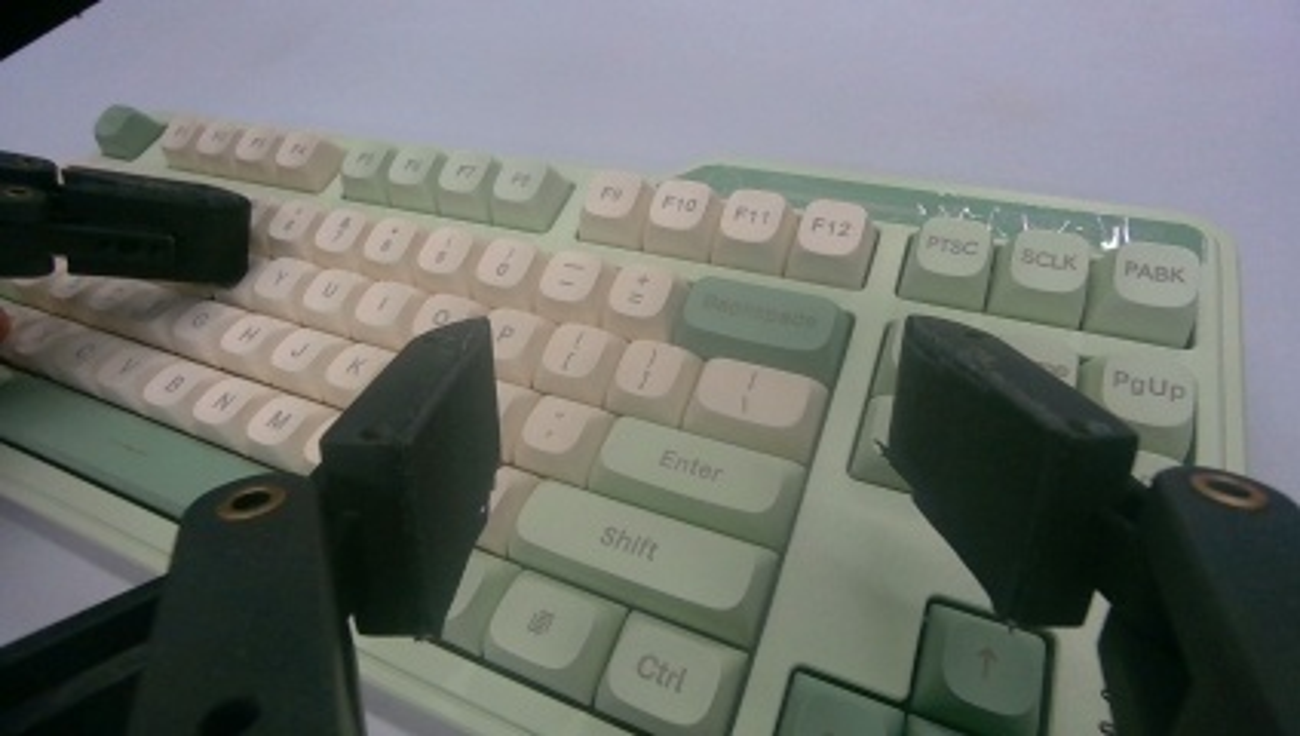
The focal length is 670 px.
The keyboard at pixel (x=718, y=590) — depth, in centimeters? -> About 11.6 cm.
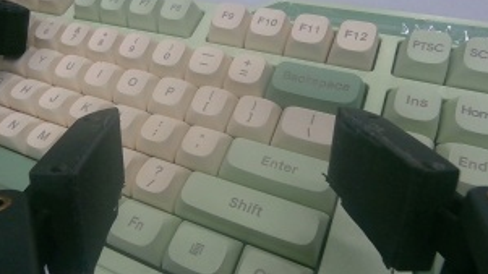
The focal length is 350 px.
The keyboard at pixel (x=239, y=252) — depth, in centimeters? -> About 11.0 cm.
